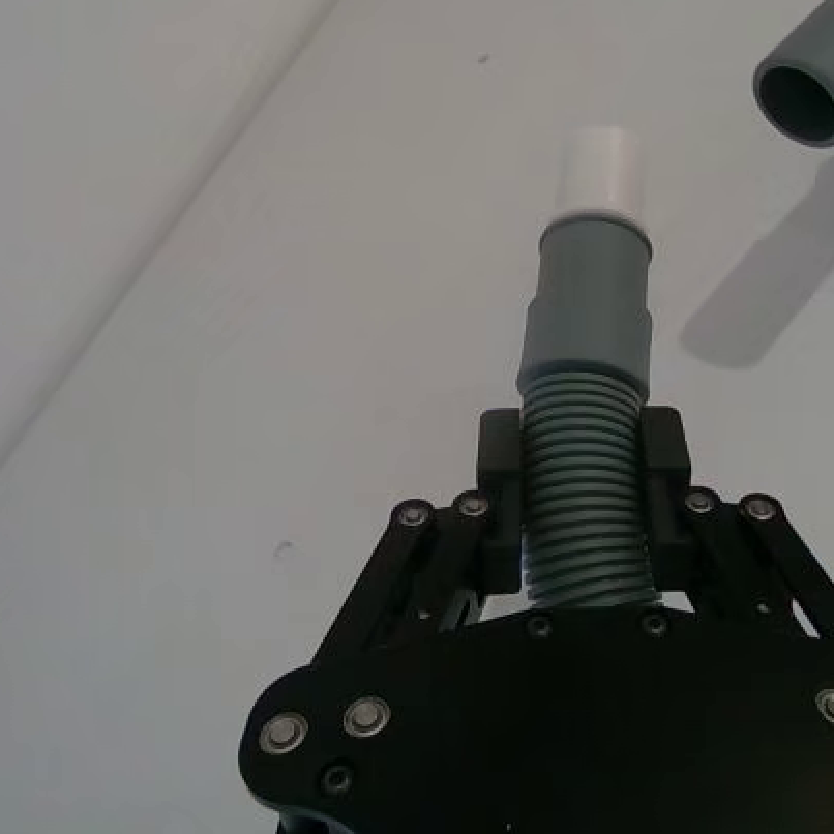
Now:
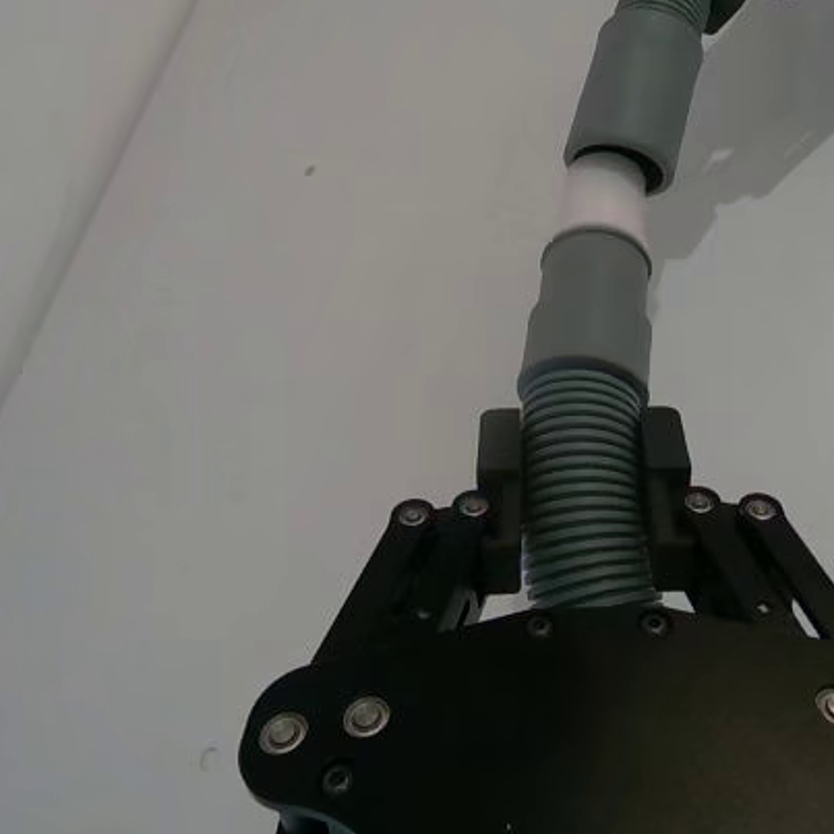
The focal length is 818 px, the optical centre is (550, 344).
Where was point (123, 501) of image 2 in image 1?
[260, 325]
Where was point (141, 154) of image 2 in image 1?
[337, 31]
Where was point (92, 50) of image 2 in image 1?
out of view
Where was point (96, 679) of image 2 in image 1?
[208, 468]
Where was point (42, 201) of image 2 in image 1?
[245, 58]
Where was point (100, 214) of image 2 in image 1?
[291, 79]
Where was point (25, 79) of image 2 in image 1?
out of view
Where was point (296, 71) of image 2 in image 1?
out of view
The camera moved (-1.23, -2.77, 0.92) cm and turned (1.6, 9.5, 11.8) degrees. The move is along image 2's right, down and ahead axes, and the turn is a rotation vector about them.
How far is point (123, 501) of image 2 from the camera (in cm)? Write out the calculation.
Match in image 1: (260, 325)
Lens distortion: small
Without the rotation = (260, 325) rotated by (-1.6, -9.5, -11.8) degrees = (102, 426)
Disparity in y = 426 - 501 = -75 px
Pixels from centre = 426 - 344 = 82 px
Depth = (focal length · move down - pixels from centre · move ahead) / disparity = (818 · (-2.77) - 82 · 0.92) / (-75) = (-2265.86 - 75.44) / (-75) = -2341.3 / (-75) = 31.2 cm
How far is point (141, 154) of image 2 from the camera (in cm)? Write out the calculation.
Match in image 1: (337, 31)
Lens distortion: small
Without the rotation = (337, 31) rotated by (-1.6, -9.5, -11.8) degrees = (126, 104)
Disparity in y = 104 - 154 = -50 px
Pixels from centre = 104 - 344 = -240 px
Depth = (focal length · move down - pixels from centre · move ahead) / disparity = (818 · (-2.77) - (-240) · 0.92) / (-50) = (-2265.86 - (-220.8)) / (-50) = -2045.06 / (-50) = 40.9 cm
